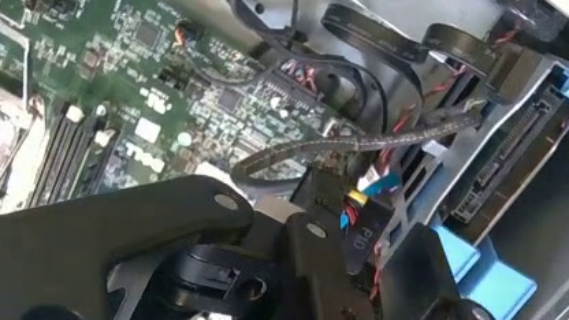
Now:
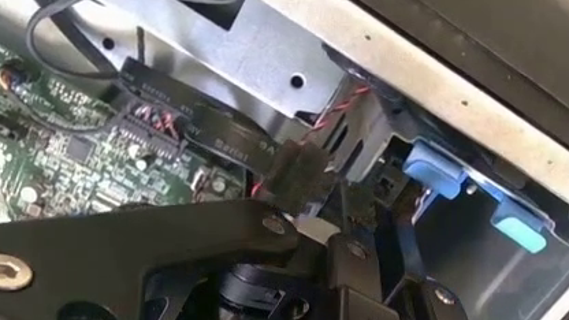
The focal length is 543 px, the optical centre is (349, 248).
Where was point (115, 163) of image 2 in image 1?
[258, 113]
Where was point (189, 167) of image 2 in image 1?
[321, 118]
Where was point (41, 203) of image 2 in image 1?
[192, 147]
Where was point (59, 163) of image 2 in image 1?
[210, 112]
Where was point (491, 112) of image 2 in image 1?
out of view
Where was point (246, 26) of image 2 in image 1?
out of view
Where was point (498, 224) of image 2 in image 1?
out of view
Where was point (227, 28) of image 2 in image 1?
out of view
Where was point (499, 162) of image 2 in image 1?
out of view
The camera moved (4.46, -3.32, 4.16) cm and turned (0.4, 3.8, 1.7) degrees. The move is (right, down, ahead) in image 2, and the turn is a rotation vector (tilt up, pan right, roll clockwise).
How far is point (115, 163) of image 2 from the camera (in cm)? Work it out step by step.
Same point in image 1: (258, 113)
Lens distortion: small
Corrected for the turn = (258, 113) rotated by (-0.4, -3.8, -1.7) degrees = (217, 119)
Shift in x = 217 - 115 = 102 px
Pixels from centre = 217 - 349 = -132 px
Depth = (focal length · move right - pixels from centre · move ahead) / shift = (543 · 4.46 - (-132) · 4.16) / 102 = (2421.78 - (-549.12)) / 102 = 2970.9 / 102 = 29.1 cm
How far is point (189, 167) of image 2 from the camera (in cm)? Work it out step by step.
Same point in image 1: (321, 118)
Lens distortion: small
Corrected for the turn = (321, 118) rotated by (-0.4, -3.8, -1.7) degrees = (281, 123)
Shift in x = 281 - 189 = 92 px
Pixels from centre = 281 - 349 = -68 px
Depth = (focal length · move right - pixels from centre · move ahead) / shift = (543 · 4.46 - (-68) · 4.16) / 92 = (2421.78 - (-282.88)) / 92 = 2704.66 / 92 = 29.4 cm
